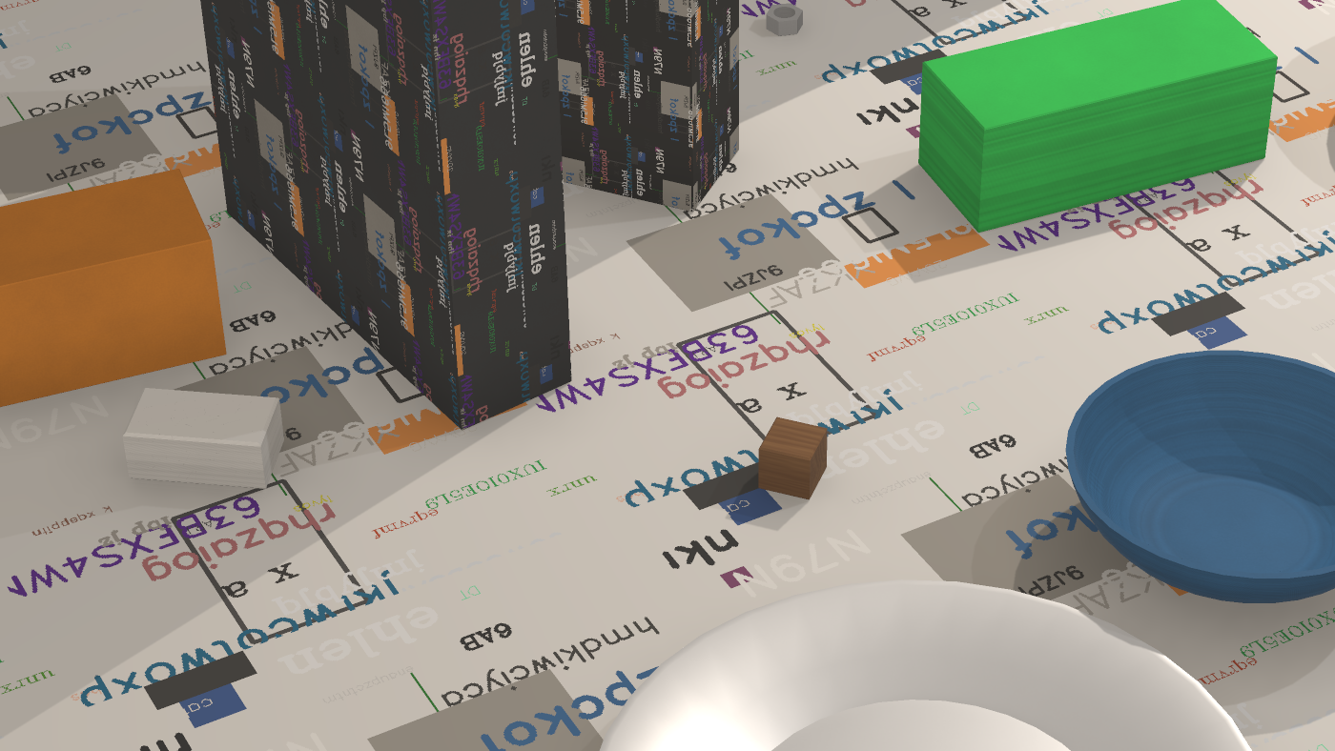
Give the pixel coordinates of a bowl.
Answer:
(1214, 473)

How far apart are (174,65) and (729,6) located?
0.296 m

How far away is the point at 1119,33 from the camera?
138.3 centimetres

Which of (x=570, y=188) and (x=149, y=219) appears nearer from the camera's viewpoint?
(x=149, y=219)

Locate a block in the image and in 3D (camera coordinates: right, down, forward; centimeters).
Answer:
(1095, 111), at (18.9, -11.6, 134.2)

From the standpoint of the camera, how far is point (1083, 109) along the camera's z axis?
133.9cm

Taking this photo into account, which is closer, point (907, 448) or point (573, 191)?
point (907, 448)

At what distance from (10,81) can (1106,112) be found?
1.730ft

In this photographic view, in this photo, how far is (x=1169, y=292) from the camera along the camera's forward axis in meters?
1.320

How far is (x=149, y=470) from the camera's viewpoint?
122.6 centimetres

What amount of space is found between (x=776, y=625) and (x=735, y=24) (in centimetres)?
34.3

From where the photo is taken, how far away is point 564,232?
4.030ft

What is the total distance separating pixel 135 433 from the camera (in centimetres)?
121.6

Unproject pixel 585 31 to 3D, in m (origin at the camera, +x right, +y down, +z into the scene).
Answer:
(-0.036, -0.151, 1.337)

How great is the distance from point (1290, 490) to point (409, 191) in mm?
369

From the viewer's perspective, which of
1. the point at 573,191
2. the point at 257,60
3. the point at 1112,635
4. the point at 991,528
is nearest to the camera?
the point at 1112,635

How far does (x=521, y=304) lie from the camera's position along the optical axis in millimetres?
1235

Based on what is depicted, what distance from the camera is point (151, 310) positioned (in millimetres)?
1268

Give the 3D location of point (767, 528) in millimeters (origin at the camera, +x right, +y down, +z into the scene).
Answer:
(39, 60, 1201)
